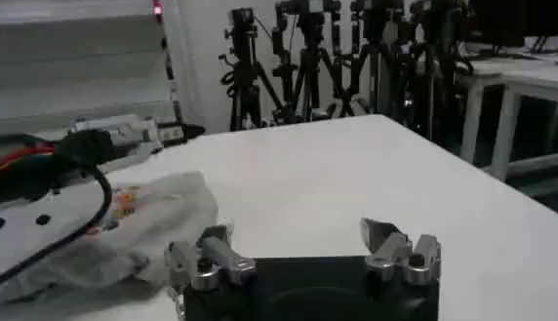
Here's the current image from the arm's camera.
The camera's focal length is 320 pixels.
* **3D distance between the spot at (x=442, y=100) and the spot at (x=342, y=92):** 0.40m
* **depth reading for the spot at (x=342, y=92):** 1.38m
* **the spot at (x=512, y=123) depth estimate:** 1.13m
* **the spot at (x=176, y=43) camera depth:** 1.29m
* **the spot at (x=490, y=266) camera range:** 0.28m
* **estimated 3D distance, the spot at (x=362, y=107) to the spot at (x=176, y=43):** 0.83m
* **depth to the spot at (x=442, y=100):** 1.28m
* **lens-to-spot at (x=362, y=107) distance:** 1.45m
